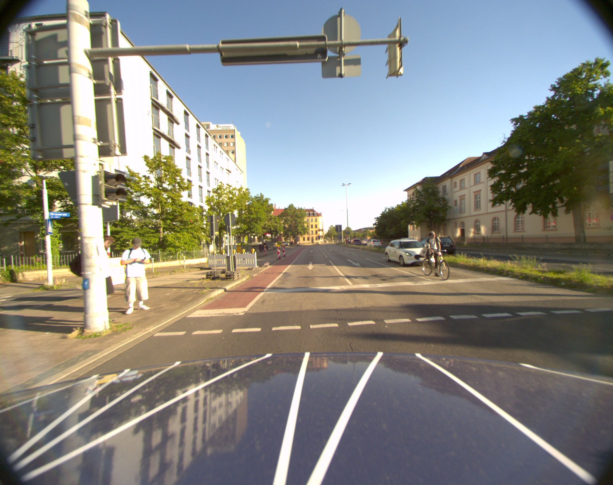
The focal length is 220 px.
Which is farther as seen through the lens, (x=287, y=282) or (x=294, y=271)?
(x=294, y=271)

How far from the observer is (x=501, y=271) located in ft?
27.9

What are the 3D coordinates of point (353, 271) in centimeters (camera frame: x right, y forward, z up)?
(247, 1154, -142)

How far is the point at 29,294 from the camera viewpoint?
9.30 metres

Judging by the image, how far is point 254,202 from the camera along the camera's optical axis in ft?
101

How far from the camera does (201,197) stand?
30478 mm

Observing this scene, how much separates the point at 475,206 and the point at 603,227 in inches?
645

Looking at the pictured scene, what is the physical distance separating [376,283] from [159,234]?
18265 millimetres

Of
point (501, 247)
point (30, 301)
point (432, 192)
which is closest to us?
point (30, 301)

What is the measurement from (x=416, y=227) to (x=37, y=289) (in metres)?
47.5

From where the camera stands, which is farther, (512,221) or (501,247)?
(512,221)

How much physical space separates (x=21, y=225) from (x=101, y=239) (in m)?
5.74

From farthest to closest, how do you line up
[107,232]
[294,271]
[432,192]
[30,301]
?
[432,192] > [107,232] > [294,271] > [30,301]

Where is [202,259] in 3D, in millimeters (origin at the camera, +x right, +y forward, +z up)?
(-9561, 19583, -1289)

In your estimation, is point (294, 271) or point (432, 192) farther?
point (432, 192)

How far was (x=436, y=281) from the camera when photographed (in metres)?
8.07

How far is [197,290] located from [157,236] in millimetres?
10546

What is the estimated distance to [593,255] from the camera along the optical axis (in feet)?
51.9

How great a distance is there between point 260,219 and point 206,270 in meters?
18.0

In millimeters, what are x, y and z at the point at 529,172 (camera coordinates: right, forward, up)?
(19850, 19264, 6471)

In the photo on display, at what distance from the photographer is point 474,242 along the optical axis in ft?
98.4

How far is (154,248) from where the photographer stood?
1631 centimetres

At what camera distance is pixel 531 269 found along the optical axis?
8176 millimetres
